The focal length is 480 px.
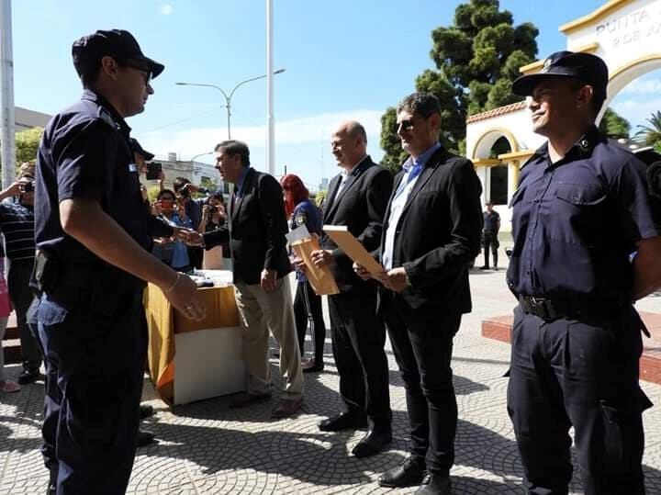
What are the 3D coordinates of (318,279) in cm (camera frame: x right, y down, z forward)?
(-7, 19, 289)

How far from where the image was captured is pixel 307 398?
3871mm

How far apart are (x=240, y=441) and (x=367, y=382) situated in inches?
36.4

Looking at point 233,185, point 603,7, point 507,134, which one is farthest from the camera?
point 507,134

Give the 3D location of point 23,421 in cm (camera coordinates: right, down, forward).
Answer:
(-222, 126, 348)

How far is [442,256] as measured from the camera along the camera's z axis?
2225 millimetres

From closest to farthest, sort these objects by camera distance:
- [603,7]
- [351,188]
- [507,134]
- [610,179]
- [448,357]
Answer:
[610,179] → [448,357] → [351,188] → [603,7] → [507,134]

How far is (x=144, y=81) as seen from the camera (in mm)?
2006

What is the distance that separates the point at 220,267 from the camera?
7.24 m

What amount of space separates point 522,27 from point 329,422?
92.4 feet

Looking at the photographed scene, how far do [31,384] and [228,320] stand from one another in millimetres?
1951

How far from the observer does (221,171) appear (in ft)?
12.1

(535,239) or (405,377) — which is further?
(405,377)

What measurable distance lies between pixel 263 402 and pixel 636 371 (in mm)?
2700

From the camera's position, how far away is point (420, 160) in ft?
8.20

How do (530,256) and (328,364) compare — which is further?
(328,364)

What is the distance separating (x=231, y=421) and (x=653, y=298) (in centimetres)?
755

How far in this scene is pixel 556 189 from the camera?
1.78m

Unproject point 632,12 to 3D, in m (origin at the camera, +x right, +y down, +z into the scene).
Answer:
(7.64, -5.95, 12.20)

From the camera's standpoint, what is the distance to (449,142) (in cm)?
2559

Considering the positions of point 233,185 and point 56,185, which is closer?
point 56,185

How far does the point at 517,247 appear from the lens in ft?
6.45

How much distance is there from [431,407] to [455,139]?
83.1 feet
